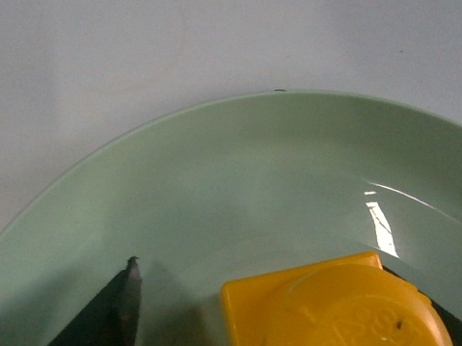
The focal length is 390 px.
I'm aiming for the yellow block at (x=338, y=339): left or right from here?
right
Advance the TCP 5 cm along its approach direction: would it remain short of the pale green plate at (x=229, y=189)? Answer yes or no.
No.
